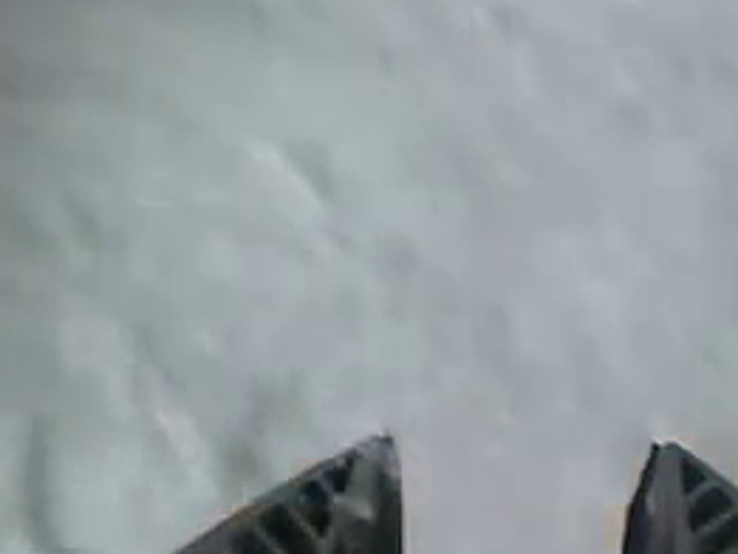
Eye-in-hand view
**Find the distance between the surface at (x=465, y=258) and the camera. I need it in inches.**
11.8

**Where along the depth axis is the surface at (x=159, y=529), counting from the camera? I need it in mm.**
300

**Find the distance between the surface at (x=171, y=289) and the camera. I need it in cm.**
30.2

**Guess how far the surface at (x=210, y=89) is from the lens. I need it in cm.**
30.4

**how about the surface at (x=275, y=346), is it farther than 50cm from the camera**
No

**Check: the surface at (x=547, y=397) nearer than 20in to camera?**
Yes

